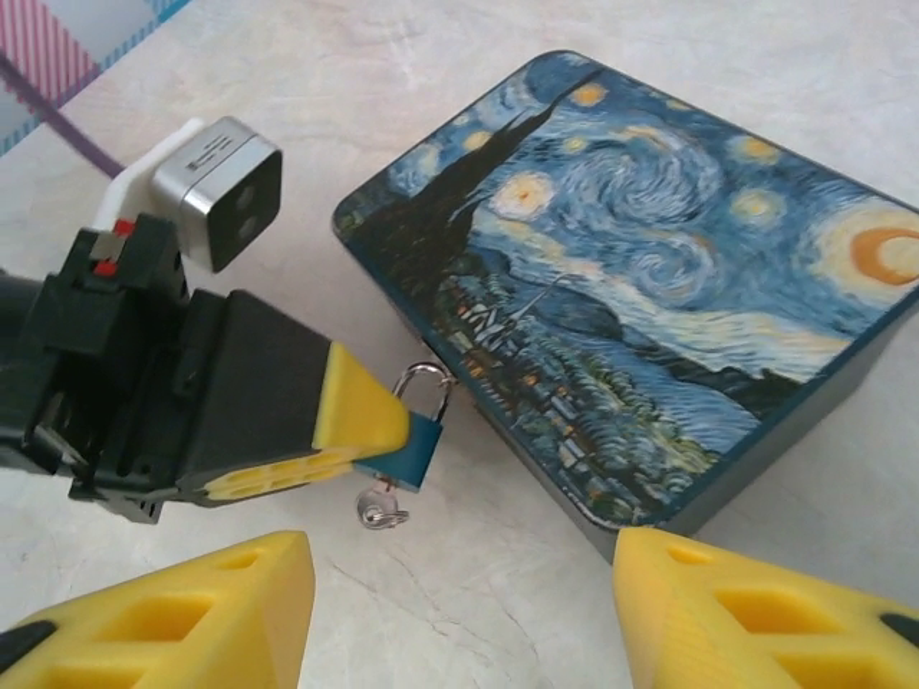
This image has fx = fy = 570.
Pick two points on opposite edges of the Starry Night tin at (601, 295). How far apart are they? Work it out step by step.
Physical size ≈ 12.9 cm
Edges: (475, 403), (777, 146)
Apparent size = √((777 − 475)² + (403 − 146)²) = 397 px
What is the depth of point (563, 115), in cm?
22.1
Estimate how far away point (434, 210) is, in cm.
21.6
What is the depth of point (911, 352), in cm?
21.1
